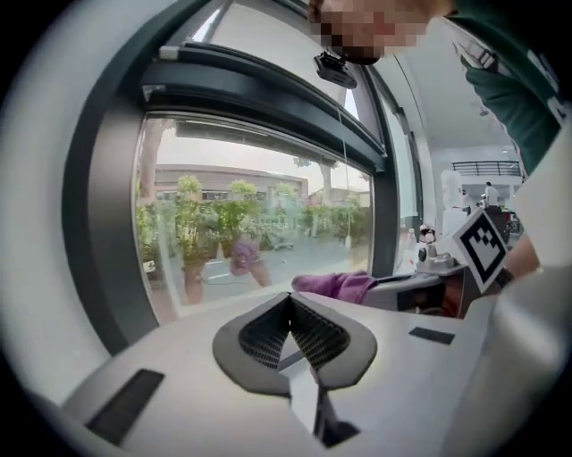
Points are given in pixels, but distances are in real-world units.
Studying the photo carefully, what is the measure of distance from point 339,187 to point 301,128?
0.881 feet

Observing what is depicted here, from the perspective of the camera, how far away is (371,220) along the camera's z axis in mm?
647

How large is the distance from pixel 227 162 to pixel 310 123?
20.9cm

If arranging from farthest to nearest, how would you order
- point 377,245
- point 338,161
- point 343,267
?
point 377,245 > point 343,267 > point 338,161

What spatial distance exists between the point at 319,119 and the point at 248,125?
0.173 m

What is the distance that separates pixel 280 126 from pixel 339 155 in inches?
9.88

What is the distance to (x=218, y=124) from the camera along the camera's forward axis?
0.232 meters

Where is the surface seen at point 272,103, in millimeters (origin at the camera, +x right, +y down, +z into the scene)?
(-30, -248, 213)

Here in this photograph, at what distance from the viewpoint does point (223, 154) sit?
256 mm

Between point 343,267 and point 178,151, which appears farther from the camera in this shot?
point 343,267

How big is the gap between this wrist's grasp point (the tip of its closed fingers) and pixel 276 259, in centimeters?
24.9

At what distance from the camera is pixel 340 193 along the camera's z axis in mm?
487

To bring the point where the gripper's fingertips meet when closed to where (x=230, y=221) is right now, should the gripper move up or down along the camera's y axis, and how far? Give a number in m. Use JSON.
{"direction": "up", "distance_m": 0.065}

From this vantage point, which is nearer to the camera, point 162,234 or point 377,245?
point 162,234

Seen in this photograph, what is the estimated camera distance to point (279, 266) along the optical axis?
36.0 centimetres

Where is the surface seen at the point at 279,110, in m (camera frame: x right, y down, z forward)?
(-0.016, -0.239, 0.225)

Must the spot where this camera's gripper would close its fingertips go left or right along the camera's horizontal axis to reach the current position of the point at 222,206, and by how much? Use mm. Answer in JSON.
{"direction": "left", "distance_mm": 143}

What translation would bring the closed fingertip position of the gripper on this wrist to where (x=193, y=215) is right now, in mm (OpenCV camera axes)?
(-193, -76, 126)

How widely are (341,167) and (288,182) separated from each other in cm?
26.3

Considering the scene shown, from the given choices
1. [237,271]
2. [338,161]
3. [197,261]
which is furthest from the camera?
[338,161]

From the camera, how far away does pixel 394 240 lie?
1.820 ft

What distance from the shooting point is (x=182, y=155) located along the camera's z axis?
0.211 metres

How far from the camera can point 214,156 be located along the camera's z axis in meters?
0.246

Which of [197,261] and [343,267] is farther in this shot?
[343,267]

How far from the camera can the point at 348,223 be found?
1.737ft

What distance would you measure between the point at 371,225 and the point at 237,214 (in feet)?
2.175

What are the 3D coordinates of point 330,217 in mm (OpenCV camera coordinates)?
(152, -34, 464)
